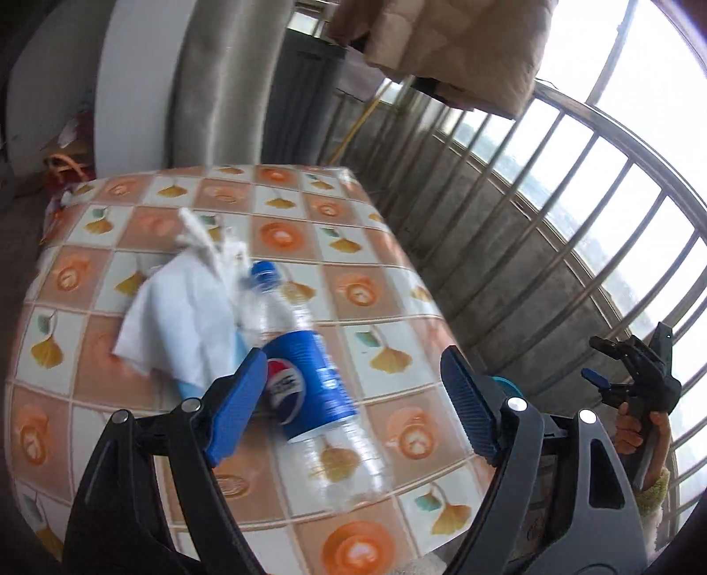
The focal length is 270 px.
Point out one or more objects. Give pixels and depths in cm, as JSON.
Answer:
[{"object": "plastic bottle", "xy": [309, 367], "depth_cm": 20.1}, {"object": "bench", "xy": [363, 247], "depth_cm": 45.6}]

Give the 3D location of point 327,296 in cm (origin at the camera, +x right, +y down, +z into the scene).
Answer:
(-3.6, 1.9, 35.1)

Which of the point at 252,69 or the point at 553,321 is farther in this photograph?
the point at 553,321

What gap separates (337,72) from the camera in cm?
74.1

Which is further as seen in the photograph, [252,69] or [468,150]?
[468,150]

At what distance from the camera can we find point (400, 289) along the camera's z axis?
40.9 centimetres

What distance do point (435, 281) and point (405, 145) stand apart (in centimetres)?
83.5

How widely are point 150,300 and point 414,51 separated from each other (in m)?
0.911

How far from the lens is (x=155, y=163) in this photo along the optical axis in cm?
69.3

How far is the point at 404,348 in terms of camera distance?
33.1cm

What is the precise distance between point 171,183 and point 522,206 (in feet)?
3.668

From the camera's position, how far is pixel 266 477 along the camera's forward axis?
17.8 centimetres

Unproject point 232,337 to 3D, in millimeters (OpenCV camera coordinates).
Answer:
(-113, 51, 228)

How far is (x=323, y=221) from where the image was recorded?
1.557 feet

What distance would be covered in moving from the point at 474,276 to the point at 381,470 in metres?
1.063

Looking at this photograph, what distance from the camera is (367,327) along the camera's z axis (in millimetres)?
337

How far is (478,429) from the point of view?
0.071m

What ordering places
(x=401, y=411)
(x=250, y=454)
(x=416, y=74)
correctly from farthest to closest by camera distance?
1. (x=416, y=74)
2. (x=401, y=411)
3. (x=250, y=454)
